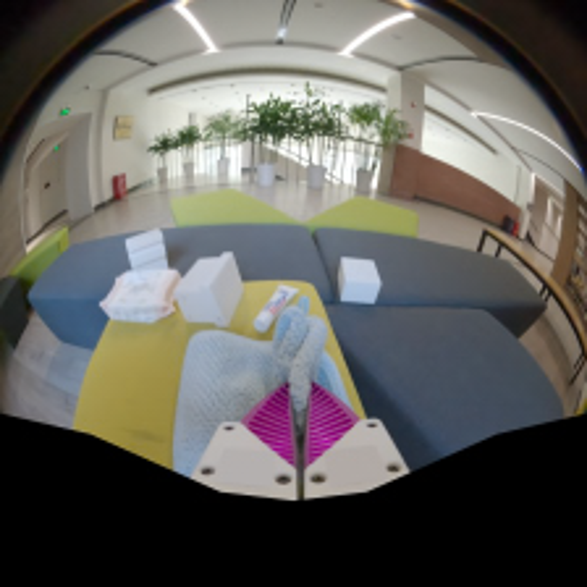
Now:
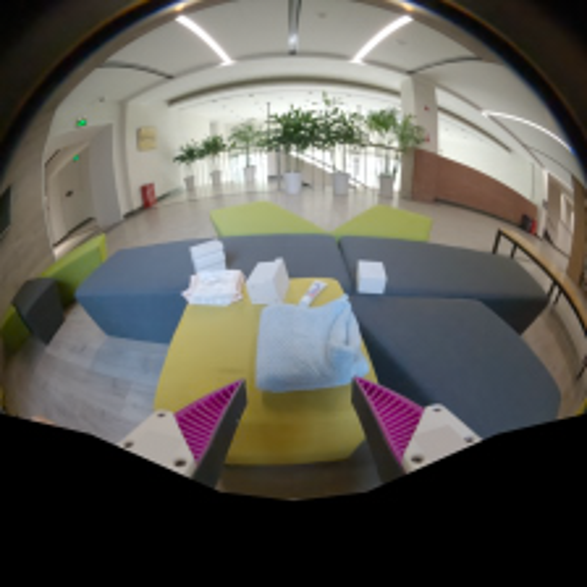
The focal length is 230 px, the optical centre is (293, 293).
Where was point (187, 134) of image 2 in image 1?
[164, 124]
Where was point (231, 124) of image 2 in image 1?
[209, 114]
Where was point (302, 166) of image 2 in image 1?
[276, 158]
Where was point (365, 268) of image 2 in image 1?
[351, 268]
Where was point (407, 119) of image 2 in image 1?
[391, 113]
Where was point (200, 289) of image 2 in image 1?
[119, 298]
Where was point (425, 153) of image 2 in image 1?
[407, 149]
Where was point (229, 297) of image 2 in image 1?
[155, 311]
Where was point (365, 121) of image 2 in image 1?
[347, 114]
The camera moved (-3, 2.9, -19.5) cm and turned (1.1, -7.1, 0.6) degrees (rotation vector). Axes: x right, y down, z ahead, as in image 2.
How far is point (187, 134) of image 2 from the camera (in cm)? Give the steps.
Same point in image 1: (164, 124)
Lens distortion: too large to triangulate
Depth by eye ≈ 492.3 cm
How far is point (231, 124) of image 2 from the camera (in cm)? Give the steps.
Same point in image 1: (209, 114)
Lens distortion: too large to triangulate
Depth by eye ≈ 481.8 cm
